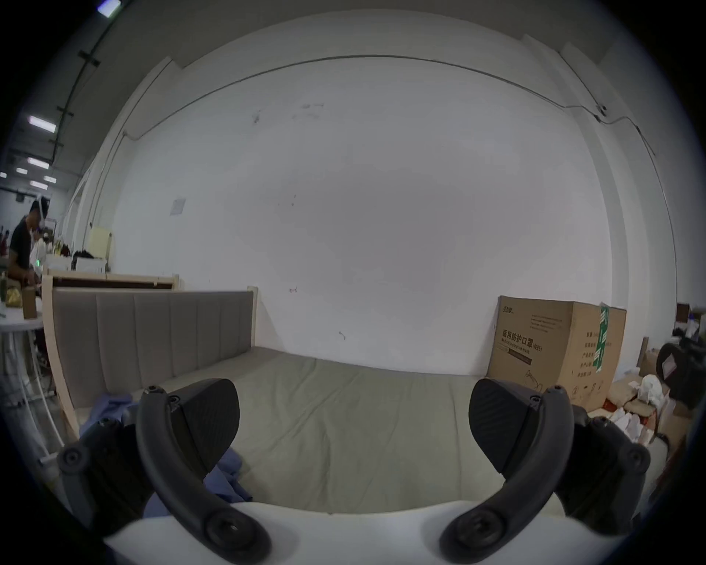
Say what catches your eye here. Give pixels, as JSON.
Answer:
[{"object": "crumpled blue garment", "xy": [224, 479]}, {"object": "person", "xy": [22, 245]}]

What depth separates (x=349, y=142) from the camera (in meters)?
1.22

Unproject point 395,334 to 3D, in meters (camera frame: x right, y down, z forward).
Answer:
(0.241, 0.290, 1.159)

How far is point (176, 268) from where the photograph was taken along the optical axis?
1400mm

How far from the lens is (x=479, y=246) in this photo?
1.10 metres

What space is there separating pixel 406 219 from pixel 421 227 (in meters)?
0.10

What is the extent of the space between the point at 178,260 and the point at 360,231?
62.22 inches

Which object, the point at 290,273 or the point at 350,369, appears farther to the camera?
the point at 290,273

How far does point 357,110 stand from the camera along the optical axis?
1219 millimetres

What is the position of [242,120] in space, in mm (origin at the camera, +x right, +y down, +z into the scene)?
(-1019, -1499, 1358)

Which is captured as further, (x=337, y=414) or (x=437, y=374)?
(x=437, y=374)

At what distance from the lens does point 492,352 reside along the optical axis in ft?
3.44

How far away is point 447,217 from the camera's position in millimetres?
1130

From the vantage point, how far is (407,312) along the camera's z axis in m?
1.15

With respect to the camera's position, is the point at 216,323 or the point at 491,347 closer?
the point at 216,323

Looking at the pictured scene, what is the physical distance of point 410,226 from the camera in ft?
3.81

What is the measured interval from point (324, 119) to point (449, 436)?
6.408 ft

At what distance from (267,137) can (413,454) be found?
2042mm
